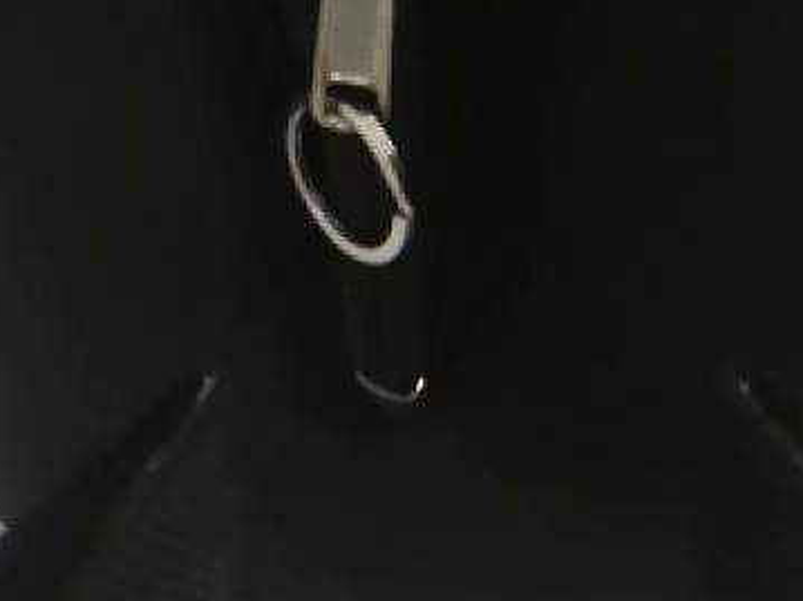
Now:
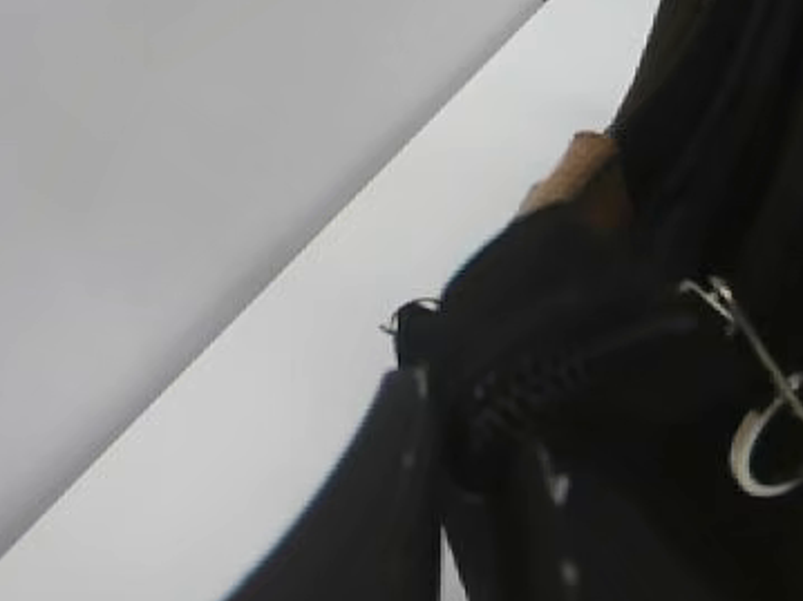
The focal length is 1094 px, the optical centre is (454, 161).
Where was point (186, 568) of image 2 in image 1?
out of view
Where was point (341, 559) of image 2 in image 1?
on the gripper
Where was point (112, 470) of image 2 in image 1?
out of view
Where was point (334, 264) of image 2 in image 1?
out of view
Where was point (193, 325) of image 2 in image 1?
out of view
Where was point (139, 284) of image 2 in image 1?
out of view
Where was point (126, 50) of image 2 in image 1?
out of view
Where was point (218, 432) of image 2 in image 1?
out of view
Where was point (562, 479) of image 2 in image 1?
on the gripper
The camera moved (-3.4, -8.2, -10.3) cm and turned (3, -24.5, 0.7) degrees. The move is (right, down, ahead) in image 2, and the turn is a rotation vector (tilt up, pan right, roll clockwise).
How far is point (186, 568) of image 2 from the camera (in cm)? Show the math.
Match in image 1: out of view, so can't triangulate
Depth ≈ 39.3 cm
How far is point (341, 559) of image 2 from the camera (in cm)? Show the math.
Match in image 1: it moves with the camera, so can't triangulate
Depth ≈ 8.1 cm
